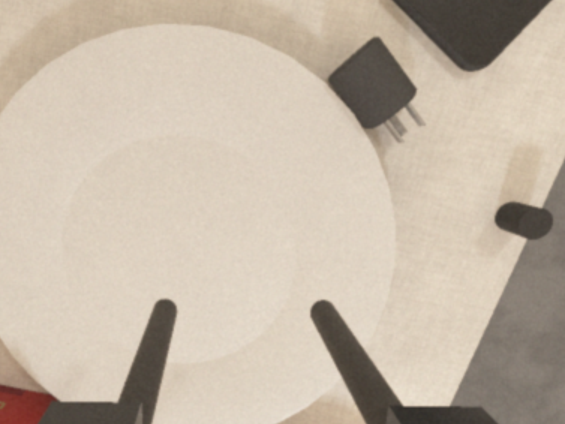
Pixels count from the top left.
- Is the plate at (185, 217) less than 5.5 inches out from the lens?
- no
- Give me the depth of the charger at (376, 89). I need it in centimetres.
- 23 centimetres
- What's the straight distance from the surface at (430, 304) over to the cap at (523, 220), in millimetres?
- 70 millimetres
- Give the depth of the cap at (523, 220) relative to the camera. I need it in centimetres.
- 26 centimetres
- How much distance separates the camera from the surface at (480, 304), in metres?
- 0.29 metres
